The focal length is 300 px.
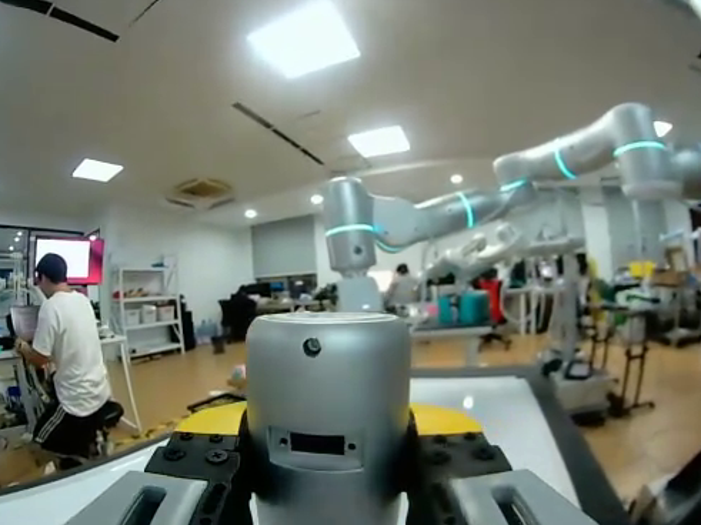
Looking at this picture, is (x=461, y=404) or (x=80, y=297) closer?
(x=461, y=404)

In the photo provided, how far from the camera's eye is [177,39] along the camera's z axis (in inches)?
52.31

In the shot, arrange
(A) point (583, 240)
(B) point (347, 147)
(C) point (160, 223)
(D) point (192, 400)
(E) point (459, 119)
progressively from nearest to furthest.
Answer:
(A) point (583, 240), (D) point (192, 400), (E) point (459, 119), (B) point (347, 147), (C) point (160, 223)

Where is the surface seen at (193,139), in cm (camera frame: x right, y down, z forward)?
(-161.5, -131.5, 266.9)

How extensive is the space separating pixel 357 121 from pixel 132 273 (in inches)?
162.08

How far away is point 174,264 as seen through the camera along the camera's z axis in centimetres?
462.0

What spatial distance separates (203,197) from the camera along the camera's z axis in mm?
4381

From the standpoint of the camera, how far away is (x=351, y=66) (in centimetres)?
197.7

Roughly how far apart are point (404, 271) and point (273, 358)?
4.421m

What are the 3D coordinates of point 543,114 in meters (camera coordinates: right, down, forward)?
(2.064, -1.588, 2.462)

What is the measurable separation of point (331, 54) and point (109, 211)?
4.285 meters

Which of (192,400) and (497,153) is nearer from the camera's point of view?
(192,400)

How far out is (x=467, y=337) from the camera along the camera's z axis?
1.528 meters

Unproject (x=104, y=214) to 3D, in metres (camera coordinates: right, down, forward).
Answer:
(-4.011, -0.851, 3.731)

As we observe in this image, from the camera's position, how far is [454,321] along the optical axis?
1594 mm

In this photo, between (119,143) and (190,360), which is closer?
(119,143)

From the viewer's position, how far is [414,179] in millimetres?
4388

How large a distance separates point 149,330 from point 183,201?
86.76 inches

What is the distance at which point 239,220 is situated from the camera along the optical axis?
5.584 meters

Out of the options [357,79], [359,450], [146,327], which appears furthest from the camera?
[146,327]

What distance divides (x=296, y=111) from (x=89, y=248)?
214.2 centimetres

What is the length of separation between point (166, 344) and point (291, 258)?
2.846 meters

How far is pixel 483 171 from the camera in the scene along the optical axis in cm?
411.2
